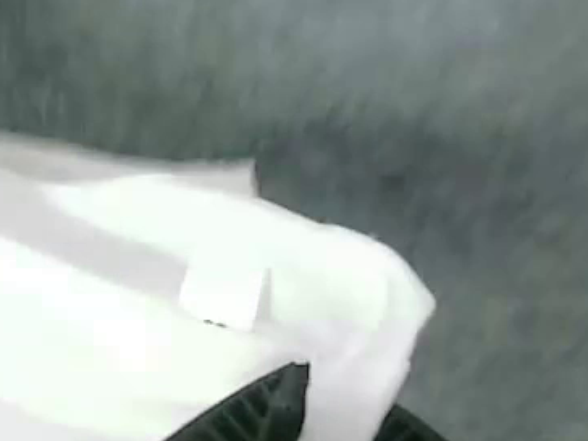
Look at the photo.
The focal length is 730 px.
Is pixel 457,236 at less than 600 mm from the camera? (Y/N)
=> Y.
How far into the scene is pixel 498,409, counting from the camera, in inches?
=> About 12.1 in from the camera.
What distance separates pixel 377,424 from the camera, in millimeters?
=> Estimated at 114 mm.
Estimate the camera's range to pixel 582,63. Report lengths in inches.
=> Roughly 12.5 in from the viewpoint.
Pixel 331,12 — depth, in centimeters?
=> Depth: 31.1 cm.
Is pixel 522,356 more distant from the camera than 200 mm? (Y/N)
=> Y.
